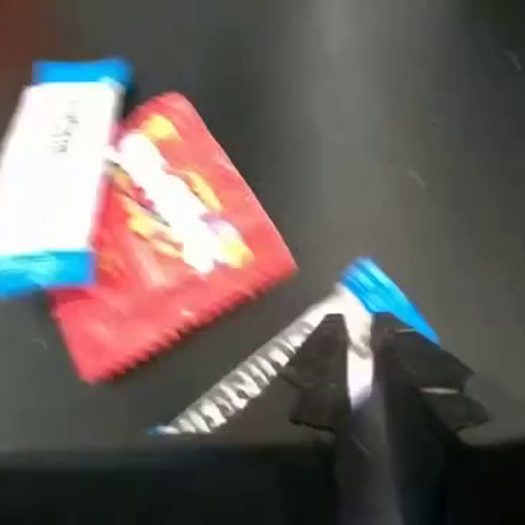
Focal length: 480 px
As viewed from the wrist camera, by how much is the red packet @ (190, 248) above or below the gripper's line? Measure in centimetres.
Should be 0.2 centimetres up.
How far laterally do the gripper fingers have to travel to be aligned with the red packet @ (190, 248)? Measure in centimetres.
5.1 centimetres left or so.
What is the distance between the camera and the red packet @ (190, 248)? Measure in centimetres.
Looks like 16.2 centimetres.
